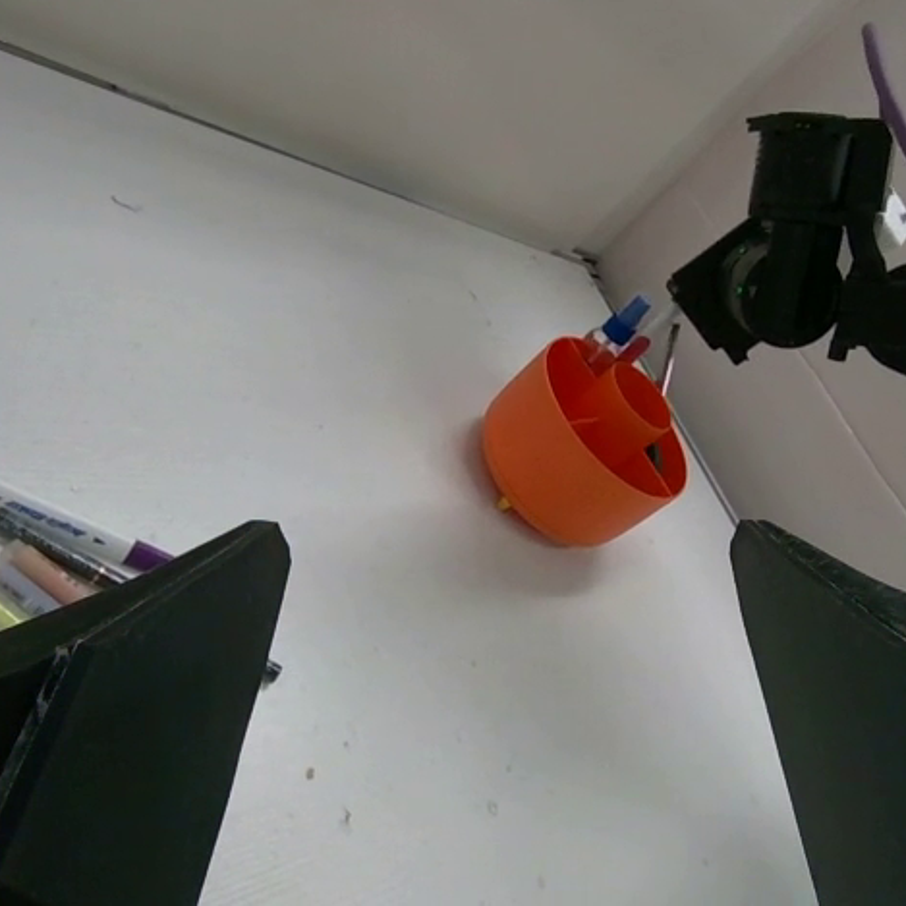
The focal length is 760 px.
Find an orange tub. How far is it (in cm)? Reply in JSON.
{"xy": [566, 431], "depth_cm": 50.6}
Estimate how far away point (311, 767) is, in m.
0.350
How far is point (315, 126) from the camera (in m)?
0.665
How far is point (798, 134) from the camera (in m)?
0.393
